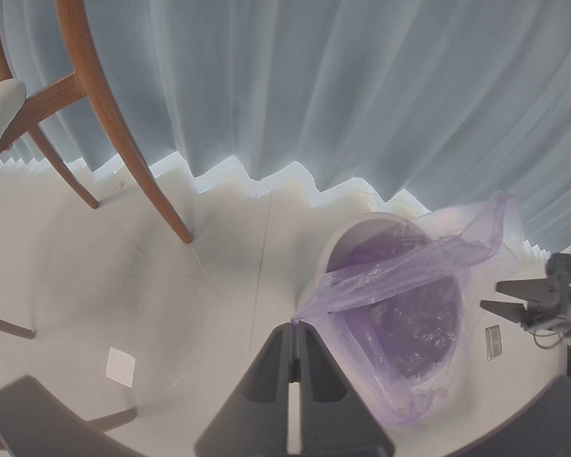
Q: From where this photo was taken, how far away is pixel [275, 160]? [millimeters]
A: about 488 mm
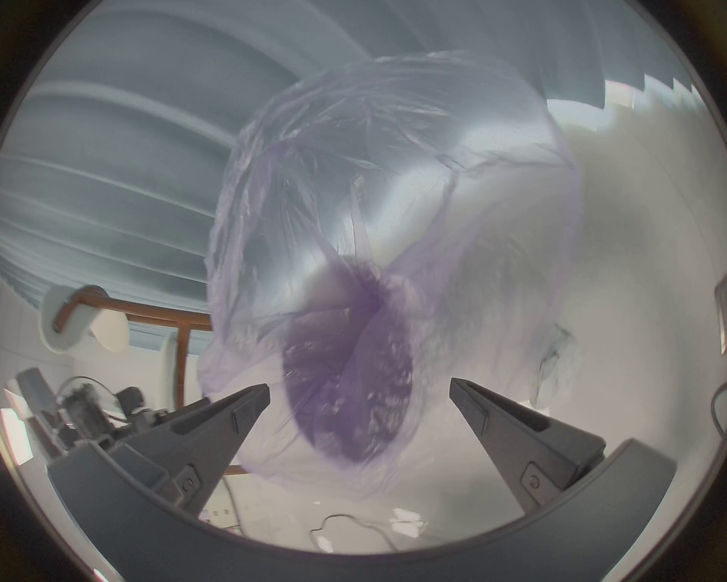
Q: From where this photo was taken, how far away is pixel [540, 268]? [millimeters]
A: about 237 mm
